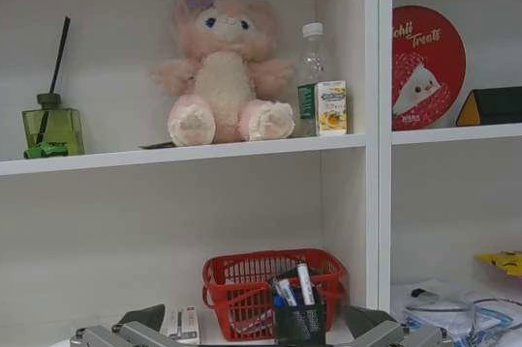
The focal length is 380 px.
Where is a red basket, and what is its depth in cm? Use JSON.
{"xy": [247, 302], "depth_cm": 64.2}
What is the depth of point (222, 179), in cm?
77.3
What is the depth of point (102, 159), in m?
0.478
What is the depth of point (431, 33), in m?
0.671
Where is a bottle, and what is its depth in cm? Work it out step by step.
Pixel: (53, 130)
Edges: (24, 127), (81, 122)
Apparent span = √((81 − 24)² + (127 − 122)²) = 57 px
Real span ≈ 10.0 cm
Distance from the camera = focal length × real span / apparent span = 380 × 10.0 / 57 = 66.7 cm
